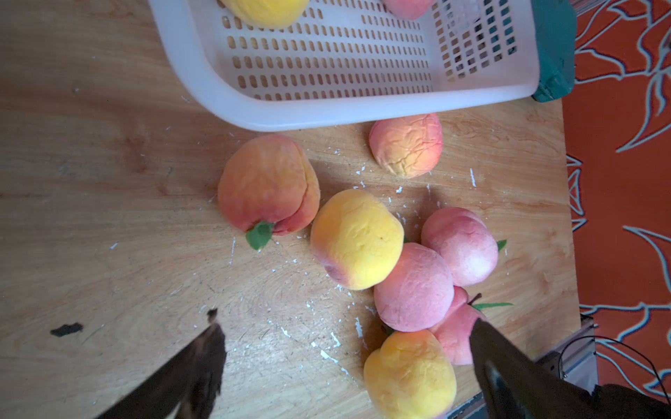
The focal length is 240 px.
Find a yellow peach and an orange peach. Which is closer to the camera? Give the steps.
Yellow peach: pixel (357, 233), depth ~ 17.5 cm
Orange peach: pixel (404, 140), depth ~ 22.2 cm
Compare the depths: 17.5 < 22.2
Closer: yellow peach
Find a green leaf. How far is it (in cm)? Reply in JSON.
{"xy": [259, 234], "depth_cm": 16.6}
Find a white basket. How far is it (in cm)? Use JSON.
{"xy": [355, 64], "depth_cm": 26.2}
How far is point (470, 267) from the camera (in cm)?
23.6
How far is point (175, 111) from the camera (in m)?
0.181
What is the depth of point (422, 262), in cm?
21.0
